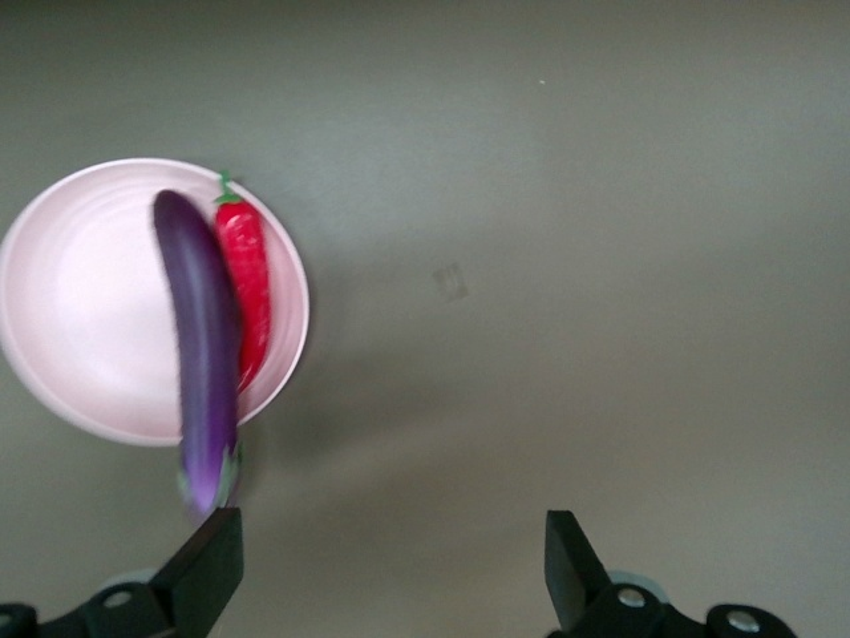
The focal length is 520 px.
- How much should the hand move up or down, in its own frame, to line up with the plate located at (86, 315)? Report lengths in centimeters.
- 5.1 centimeters up
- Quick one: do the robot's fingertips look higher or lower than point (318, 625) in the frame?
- higher
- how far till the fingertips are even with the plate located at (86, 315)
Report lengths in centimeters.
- ~20.7 centimeters
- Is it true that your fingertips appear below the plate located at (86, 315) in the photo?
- yes
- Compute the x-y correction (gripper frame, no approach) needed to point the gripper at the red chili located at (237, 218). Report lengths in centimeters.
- 12.0 centimeters to the left and 11.7 centimeters up
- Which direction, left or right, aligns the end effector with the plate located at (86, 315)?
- left
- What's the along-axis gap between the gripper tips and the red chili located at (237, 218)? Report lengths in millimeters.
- ~193 millimeters
